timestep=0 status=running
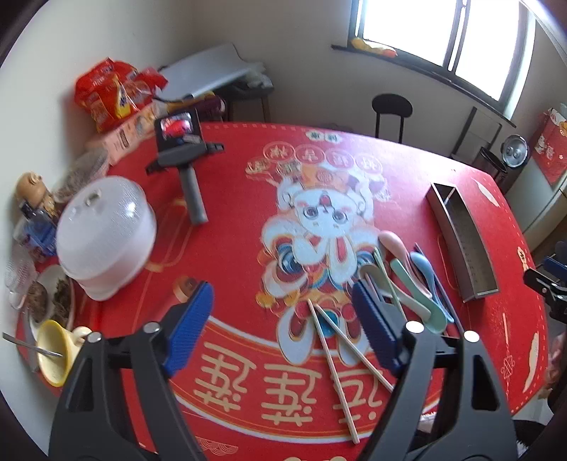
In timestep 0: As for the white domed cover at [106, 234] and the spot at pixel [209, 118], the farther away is the spot at pixel [209, 118].
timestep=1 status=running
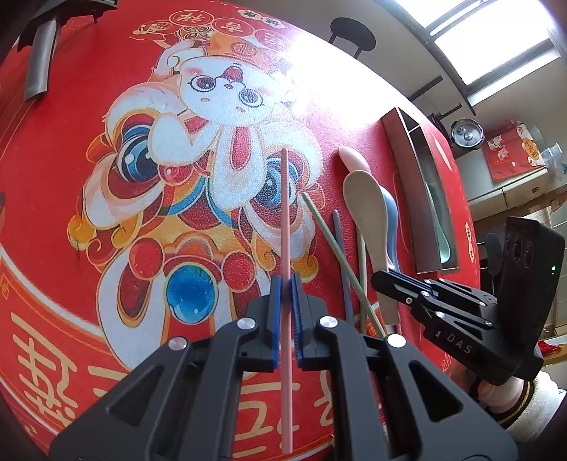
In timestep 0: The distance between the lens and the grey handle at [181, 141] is 338 millimeters.
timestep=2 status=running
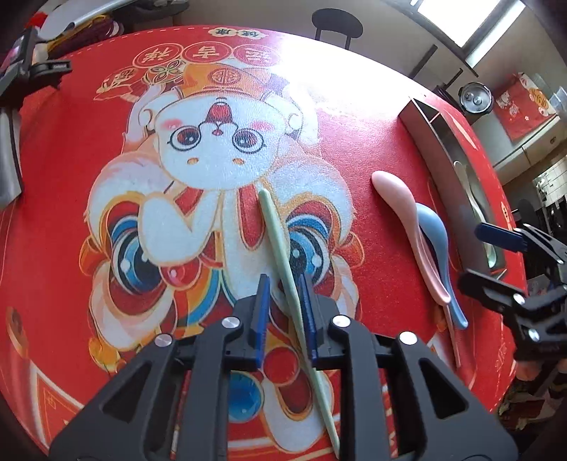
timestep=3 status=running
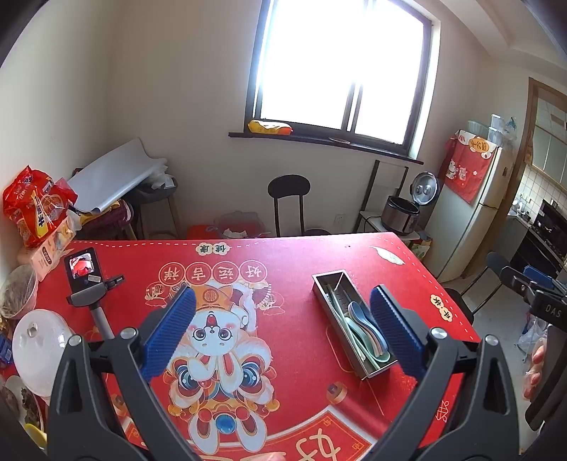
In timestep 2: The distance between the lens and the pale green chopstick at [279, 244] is 147 millimeters.
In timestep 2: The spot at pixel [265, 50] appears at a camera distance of 246 millimeters.
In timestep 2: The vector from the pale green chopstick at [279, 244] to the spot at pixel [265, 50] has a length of 294 millimeters.
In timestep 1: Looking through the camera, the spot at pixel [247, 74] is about 207 millimeters away.
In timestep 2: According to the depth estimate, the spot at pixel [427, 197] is 219 millimeters from the camera.
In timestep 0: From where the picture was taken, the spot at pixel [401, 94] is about 987 millimeters away.
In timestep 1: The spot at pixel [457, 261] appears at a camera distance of 260 millimeters.
